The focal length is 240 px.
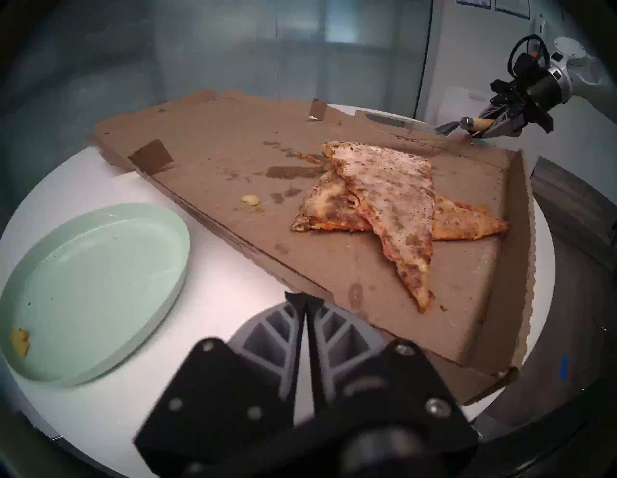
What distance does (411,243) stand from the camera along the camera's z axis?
17.7 cm

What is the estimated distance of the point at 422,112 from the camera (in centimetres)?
178.0

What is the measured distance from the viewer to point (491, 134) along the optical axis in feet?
1.101

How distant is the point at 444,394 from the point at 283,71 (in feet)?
3.710

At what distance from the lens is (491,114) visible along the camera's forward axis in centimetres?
33.9

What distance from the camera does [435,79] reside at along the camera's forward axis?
161.1cm

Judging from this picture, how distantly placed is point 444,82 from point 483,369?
215.4 centimetres

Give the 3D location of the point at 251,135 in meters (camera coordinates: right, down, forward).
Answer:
(-0.108, -0.201, 0.447)

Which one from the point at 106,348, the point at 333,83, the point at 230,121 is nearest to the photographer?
the point at 106,348

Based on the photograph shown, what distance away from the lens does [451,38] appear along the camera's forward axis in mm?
1387

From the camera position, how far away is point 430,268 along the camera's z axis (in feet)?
0.591

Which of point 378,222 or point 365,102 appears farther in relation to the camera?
point 365,102

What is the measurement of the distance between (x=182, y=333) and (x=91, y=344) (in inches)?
2.51

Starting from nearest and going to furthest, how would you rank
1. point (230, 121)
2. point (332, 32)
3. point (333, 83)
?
1. point (230, 121)
2. point (332, 32)
3. point (333, 83)

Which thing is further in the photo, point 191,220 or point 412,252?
point 191,220

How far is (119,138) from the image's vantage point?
479 millimetres

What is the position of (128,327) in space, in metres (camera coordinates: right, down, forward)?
(-0.116, 0.058, 0.136)

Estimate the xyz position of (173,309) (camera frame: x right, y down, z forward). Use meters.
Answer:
(-0.091, 0.049, 0.151)

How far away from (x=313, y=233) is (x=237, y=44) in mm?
895

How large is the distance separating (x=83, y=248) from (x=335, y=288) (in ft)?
0.774

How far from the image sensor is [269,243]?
201 mm

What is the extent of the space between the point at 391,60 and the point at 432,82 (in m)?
0.593

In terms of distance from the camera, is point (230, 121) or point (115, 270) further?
point (230, 121)
